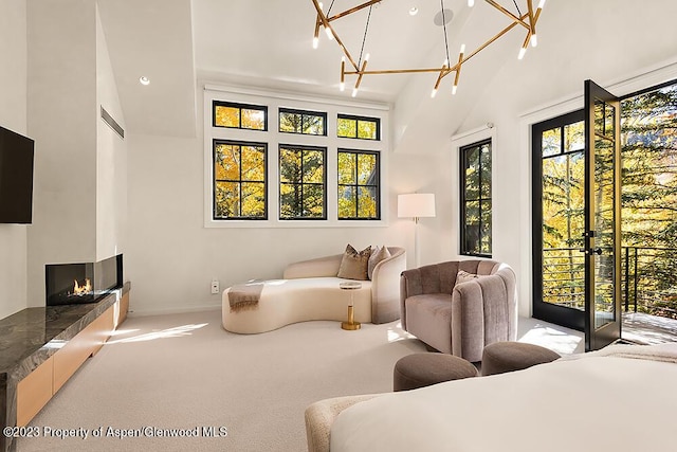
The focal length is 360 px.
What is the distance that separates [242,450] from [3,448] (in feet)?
3.52

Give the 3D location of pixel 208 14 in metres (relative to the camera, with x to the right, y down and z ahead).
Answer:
(-1.38, -2.25, 3.86)

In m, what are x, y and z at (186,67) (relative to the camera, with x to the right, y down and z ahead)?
(-1.54, -1.61, 3.68)

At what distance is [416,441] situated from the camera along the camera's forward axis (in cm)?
79

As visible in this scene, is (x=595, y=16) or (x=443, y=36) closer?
(x=595, y=16)

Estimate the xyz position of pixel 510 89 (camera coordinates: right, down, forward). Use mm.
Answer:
(2135, -1695, 4508)

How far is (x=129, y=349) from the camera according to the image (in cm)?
321

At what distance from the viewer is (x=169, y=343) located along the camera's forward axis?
3.38m

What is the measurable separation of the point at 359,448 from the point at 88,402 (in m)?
2.23

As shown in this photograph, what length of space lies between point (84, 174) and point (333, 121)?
3.22 m

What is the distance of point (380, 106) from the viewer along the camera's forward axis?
5508 millimetres

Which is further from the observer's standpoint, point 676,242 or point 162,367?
point 676,242

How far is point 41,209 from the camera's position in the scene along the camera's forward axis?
3.00 metres

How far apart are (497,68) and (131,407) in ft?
16.8

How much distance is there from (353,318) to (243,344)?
1281 mm

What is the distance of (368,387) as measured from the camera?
246 centimetres

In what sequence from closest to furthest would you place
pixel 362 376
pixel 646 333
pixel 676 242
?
pixel 362 376 < pixel 646 333 < pixel 676 242

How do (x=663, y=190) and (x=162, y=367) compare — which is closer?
(x=162, y=367)

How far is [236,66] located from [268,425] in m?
4.07

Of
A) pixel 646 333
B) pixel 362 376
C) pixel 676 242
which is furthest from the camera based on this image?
pixel 676 242

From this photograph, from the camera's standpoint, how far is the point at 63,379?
243 centimetres

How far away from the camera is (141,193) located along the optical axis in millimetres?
4438

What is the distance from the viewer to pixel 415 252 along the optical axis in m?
5.66
